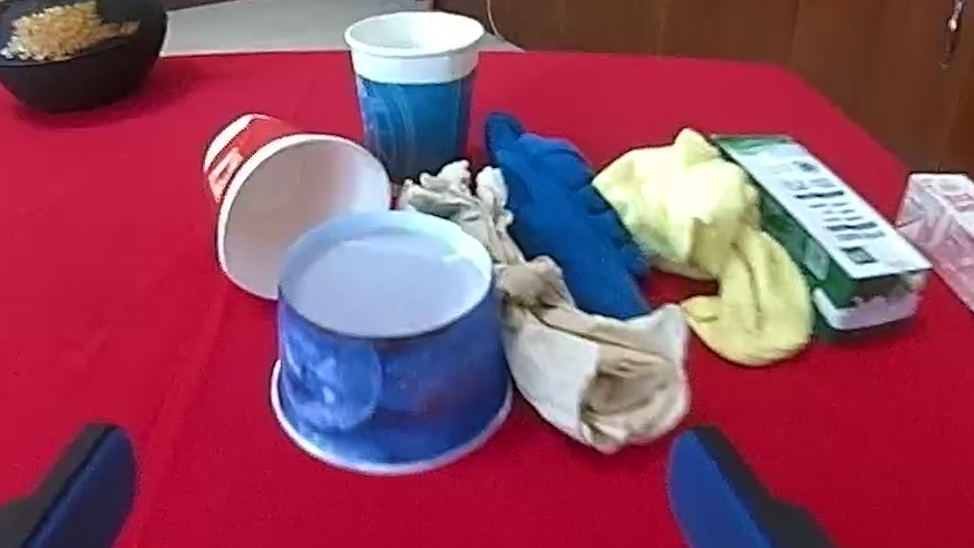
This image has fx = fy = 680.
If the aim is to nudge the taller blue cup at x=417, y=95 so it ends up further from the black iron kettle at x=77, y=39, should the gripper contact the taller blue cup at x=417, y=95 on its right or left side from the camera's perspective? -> left
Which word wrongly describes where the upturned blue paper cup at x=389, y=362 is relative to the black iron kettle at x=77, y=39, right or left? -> left
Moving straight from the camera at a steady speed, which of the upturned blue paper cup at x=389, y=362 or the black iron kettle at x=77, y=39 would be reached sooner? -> the upturned blue paper cup
